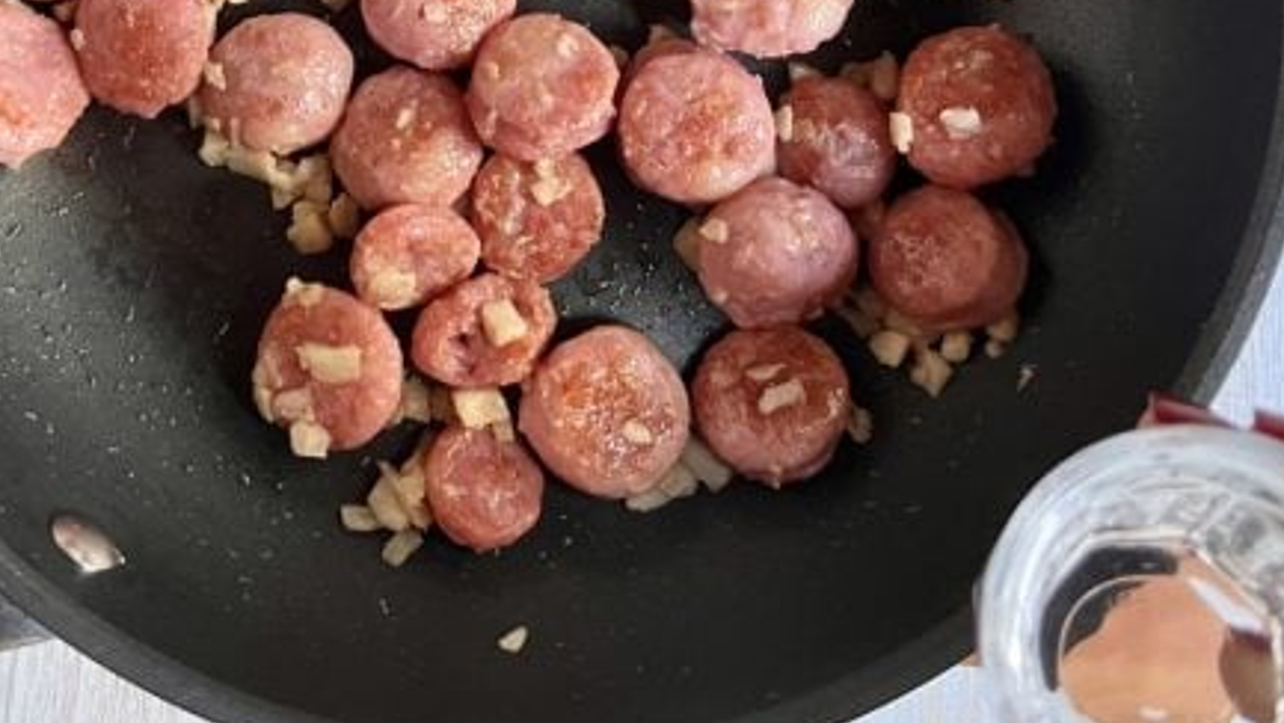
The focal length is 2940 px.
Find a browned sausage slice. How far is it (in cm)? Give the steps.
Position in the image: (606, 413)
Opposite edges: (564, 342), (647, 490)
Size in the image = sqrt((647 - 564)**2 + (490 - 342)**2) = 170 px
Real size ~ 3.4 cm
Depth = focal length * real size / size in the image = 2940 * 3.4 / 170 = 58.8 cm
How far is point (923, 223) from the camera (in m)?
0.597
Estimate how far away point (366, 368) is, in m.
0.589
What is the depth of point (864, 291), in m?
0.612
